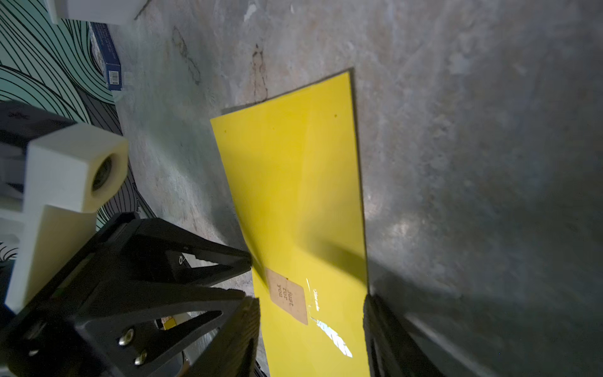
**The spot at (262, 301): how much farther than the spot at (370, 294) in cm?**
approximately 7.8cm

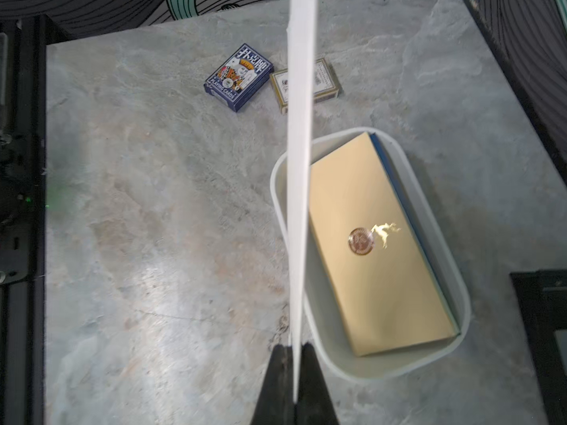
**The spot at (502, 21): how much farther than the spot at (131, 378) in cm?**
approximately 8.8cm

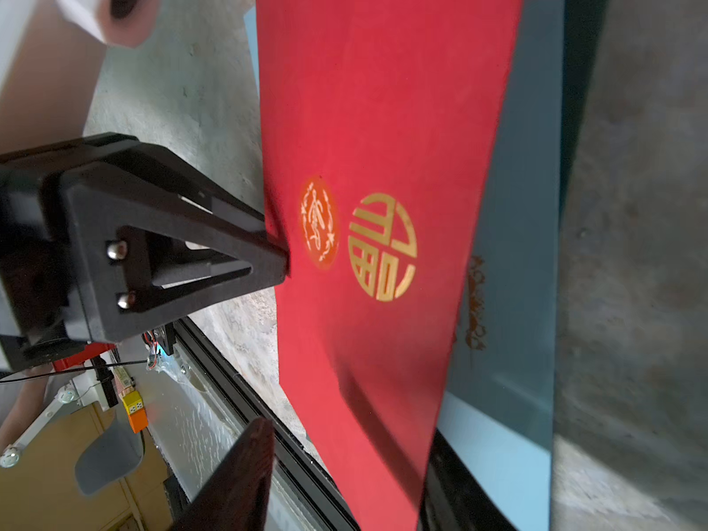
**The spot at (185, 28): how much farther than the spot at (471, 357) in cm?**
approximately 4.0cm

